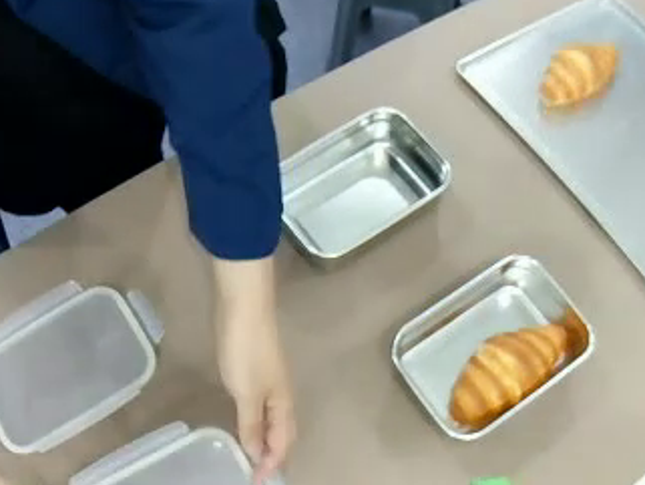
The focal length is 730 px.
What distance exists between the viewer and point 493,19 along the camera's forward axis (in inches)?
37.68

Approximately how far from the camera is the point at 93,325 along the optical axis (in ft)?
2.439

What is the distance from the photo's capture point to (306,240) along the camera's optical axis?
0.746 m

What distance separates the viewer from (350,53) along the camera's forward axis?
185.2cm

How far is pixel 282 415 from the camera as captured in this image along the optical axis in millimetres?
611

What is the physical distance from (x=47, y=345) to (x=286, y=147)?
13.95 inches

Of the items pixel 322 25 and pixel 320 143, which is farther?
pixel 322 25

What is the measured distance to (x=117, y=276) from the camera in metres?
0.776

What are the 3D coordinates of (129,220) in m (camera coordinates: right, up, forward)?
(-0.218, 0.027, 0.809)

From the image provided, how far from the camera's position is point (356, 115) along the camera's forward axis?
0.877 m

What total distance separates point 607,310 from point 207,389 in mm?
438

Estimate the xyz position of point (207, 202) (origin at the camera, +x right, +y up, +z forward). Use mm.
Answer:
(-94, 34, 595)

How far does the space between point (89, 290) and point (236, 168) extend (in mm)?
273

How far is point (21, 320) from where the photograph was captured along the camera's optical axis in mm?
741

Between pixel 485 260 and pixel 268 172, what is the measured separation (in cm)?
29.6

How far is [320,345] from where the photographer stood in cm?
74.2

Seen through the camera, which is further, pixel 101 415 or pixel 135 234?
pixel 135 234

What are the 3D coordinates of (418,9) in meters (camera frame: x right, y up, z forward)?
(0.234, 0.555, 1.671)

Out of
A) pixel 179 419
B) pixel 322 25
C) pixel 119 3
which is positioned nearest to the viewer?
pixel 119 3

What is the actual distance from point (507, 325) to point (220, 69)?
0.398m

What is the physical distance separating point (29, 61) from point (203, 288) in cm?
30.8

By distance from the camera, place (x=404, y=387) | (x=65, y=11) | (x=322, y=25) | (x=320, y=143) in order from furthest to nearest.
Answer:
(x=322, y=25) → (x=320, y=143) → (x=404, y=387) → (x=65, y=11)
